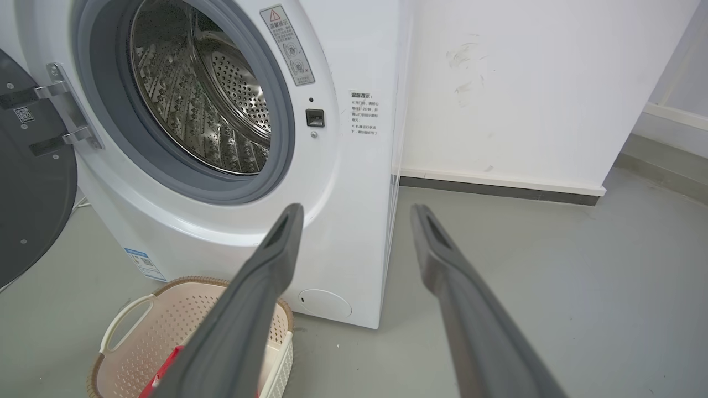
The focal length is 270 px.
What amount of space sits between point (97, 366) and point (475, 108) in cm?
105.1

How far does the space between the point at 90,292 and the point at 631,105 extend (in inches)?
62.32

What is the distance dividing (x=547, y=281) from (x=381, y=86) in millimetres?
715

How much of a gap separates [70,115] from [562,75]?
3.635 ft

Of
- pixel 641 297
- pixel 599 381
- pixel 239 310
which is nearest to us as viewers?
pixel 239 310

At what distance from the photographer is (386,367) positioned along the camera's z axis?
54.7 centimetres

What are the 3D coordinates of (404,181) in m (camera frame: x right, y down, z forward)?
(0.205, -0.053, 1.057)

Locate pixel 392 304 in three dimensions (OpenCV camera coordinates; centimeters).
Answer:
(10.1, 26.8, 66.0)

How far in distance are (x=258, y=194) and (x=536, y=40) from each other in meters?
0.80

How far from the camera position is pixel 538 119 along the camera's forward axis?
0.81 m

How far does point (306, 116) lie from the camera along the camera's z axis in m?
0.34

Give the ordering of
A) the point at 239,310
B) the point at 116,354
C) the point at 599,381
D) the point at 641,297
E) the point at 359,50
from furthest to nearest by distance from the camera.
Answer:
1. the point at 641,297
2. the point at 599,381
3. the point at 116,354
4. the point at 359,50
5. the point at 239,310

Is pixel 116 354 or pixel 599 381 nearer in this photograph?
pixel 116 354

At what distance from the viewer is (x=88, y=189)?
1.710ft

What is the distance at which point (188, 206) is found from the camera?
509 mm

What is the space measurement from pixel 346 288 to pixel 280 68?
0.39m

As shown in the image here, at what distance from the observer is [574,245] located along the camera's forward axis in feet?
2.58

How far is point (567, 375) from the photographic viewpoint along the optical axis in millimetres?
514

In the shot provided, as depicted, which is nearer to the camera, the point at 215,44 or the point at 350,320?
the point at 350,320

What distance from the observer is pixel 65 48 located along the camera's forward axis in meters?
0.37

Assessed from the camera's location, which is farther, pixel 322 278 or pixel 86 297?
pixel 86 297

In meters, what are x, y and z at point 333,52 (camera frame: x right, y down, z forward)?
(-0.018, -0.143, 0.274)

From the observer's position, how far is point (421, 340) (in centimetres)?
59.0
